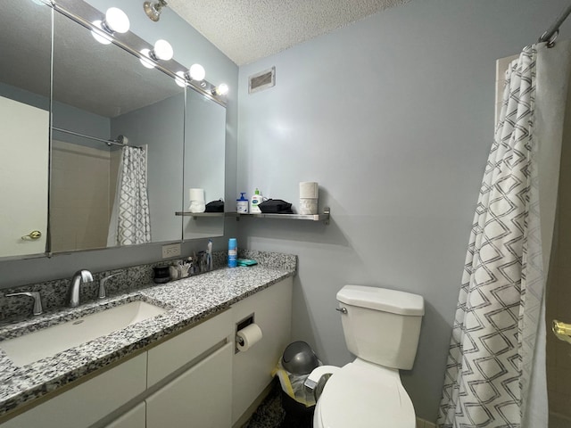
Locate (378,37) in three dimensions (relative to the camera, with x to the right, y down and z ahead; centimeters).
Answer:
(57, -108, 129)

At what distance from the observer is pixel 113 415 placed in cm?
65

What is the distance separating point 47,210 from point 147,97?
0.76 metres

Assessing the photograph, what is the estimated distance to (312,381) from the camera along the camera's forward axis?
1.13 m

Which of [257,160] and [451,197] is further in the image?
[257,160]

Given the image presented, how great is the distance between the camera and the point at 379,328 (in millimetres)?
1112

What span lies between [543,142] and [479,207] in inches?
12.3

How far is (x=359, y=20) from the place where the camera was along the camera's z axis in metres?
1.34

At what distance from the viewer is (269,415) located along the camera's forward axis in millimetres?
1299

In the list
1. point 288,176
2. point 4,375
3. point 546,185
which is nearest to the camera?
point 4,375

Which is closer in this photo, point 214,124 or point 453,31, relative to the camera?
point 453,31

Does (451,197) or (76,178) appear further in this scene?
(451,197)

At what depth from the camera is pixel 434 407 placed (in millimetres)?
1155

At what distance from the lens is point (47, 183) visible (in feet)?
2.85

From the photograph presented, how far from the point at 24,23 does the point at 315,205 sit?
1501mm

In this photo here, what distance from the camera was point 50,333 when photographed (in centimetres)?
80

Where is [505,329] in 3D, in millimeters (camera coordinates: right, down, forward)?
(854, 449, 822)

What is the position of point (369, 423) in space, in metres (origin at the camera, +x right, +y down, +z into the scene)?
(0.31, 0.76, 0.77)

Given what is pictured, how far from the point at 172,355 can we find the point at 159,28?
5.59 ft

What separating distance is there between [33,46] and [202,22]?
92 cm

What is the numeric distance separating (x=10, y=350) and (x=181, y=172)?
1.02m

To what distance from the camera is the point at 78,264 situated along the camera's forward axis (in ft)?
3.20

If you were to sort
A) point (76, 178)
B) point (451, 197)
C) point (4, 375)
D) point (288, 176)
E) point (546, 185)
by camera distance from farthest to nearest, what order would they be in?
point (288, 176), point (451, 197), point (76, 178), point (546, 185), point (4, 375)
